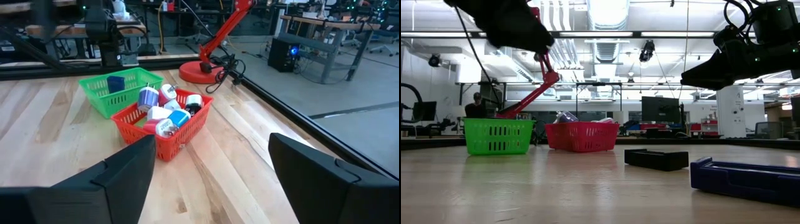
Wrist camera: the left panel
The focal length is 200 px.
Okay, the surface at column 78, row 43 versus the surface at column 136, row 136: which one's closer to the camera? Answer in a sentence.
The closer one is the surface at column 136, row 136.
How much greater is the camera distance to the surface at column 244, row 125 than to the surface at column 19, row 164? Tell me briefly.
11.9 centimetres behind.
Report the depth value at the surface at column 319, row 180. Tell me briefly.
7.0 centimetres or so.
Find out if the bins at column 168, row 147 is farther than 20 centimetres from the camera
Yep
